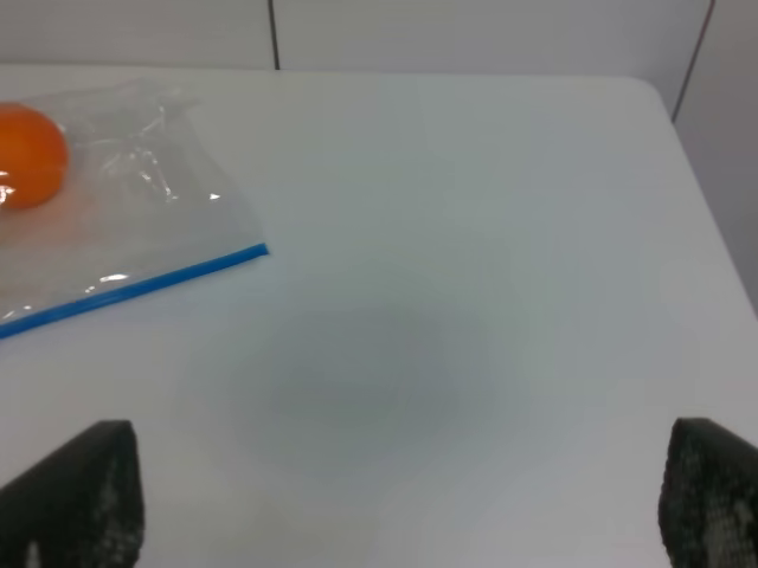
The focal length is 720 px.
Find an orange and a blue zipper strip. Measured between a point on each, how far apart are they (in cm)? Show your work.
Orange: pixel (32, 144), depth ≈ 53.2 cm
Blue zipper strip: pixel (182, 275), depth ≈ 49.8 cm
Gap across the image ≈ 15.2 cm
Depth gap = 53.2 - 49.8 = 3.4 cm
Distance = √(gap across the image² + depth gap²) = √(15.2² + 3.4²) = 15.6 cm
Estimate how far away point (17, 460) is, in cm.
40.2
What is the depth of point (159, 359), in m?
0.45
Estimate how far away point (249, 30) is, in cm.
65.1
